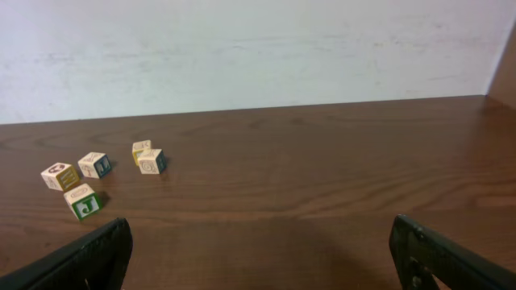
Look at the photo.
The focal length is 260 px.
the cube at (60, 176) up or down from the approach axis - Down.
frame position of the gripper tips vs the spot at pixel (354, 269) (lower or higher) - Higher.
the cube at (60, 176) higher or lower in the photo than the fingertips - Higher.
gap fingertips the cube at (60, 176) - 40 cm.
